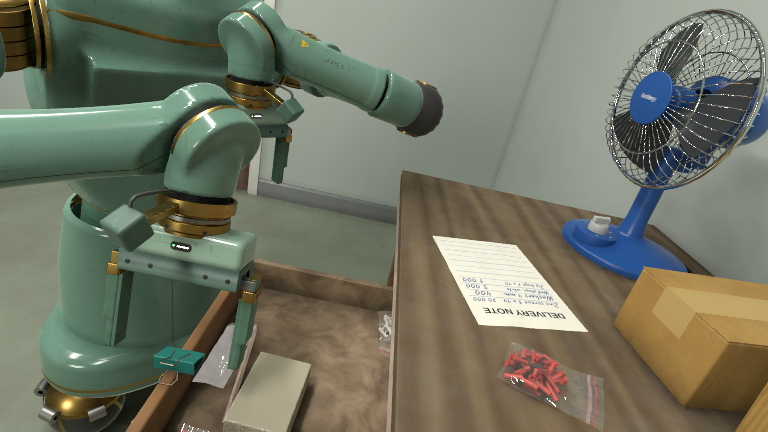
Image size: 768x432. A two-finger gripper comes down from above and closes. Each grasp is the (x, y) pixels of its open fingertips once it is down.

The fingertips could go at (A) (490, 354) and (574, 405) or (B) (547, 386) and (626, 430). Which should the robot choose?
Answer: A

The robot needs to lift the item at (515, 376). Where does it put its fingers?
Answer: [[521, 398], [541, 361]]

